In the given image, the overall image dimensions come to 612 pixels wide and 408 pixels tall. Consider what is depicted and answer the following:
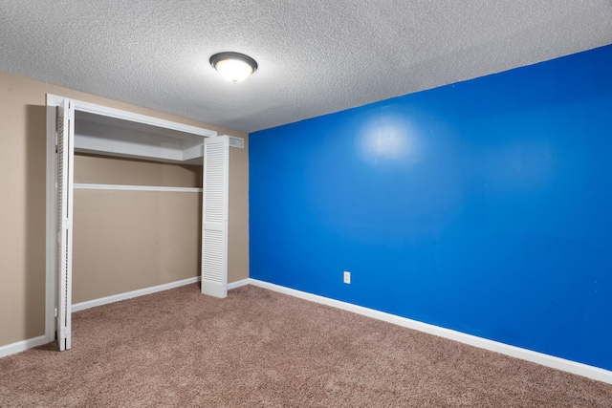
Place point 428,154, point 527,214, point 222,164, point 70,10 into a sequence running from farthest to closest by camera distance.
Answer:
point 222,164, point 428,154, point 527,214, point 70,10

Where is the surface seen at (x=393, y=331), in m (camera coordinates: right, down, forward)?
(0.81, 1.18, 2.64)

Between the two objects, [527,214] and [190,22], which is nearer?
[190,22]

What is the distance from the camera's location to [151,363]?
208 centimetres

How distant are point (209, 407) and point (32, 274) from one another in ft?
6.59

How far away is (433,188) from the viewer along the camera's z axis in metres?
2.60

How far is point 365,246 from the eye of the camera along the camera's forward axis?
9.95 feet

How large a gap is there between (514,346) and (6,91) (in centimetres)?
449

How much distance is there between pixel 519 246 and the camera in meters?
2.19

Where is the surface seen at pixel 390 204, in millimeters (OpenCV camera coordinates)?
(854, 10, 2863)

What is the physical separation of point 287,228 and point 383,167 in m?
1.50

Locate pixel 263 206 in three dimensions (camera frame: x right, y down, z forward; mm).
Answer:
(-602, 41, 4012)

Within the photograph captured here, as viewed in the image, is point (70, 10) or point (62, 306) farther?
point (62, 306)

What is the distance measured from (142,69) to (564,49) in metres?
3.05

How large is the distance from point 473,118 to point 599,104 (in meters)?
0.74

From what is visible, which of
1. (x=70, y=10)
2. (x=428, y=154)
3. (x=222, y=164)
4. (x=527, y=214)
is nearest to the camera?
(x=70, y=10)

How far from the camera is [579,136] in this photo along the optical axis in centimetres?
198

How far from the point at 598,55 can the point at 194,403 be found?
3.41 metres

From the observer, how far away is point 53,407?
163 centimetres

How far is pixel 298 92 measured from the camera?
2688 millimetres

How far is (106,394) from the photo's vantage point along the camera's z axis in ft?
5.72

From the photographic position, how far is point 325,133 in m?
3.35

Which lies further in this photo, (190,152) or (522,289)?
(190,152)
